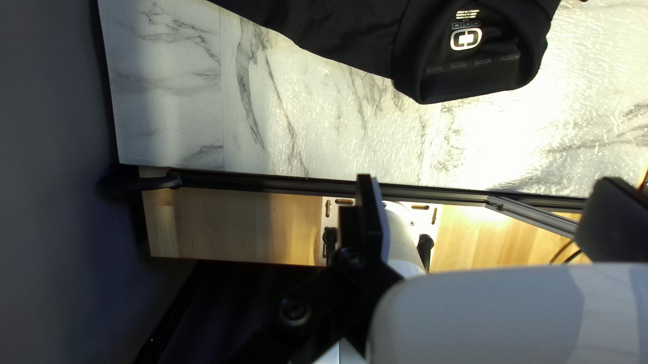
Prompt: Which of the two, the spot at pixel (x=171, y=262) or the dark rail at (x=270, y=181), is further from the camera?
A. the dark rail at (x=270, y=181) B. the spot at pixel (x=171, y=262)
Response: B

Prompt: Could you check if the wooden board at (x=270, y=226) is closer to the camera than 94 cm?
A. Yes B. No
Response: A

Prompt: What distance separates the spot at pixel (x=518, y=92) from the camera?
A. 49.8 cm B. 98.9 cm C. 196.4 cm
Response: A

Prompt: Straight-line distance, the dark rail at (x=270, y=181) to the wooden board at (x=270, y=226)?
A. 4.3 cm B. 12.1 cm C. 6.1 cm D. 8.6 cm
Response: D

Prompt: If I'm looking through this camera, how far away is the spot at pixel (x=45, y=323)?
A. 45.5 cm B. 25.7 cm C. 80.5 cm
Response: A

Prompt: Checking: how far is the spot at pixel (x=265, y=315) from my camera right now?
A. 13.7 cm B. 24.9 cm C. 81.9 cm D. 45.2 cm
Response: C

Prompt: In this picture, how far from the camera is the spot at pixel (x=25, y=45)?
A. 10.0 cm B. 38.7 cm C. 76.2 cm D. 19.7 cm
Response: B

Prompt: Which has more distance from the camera: the spot at pixel (x=565, y=177) or the spot at pixel (x=335, y=284)?
A. the spot at pixel (x=335, y=284) B. the spot at pixel (x=565, y=177)
Response: B

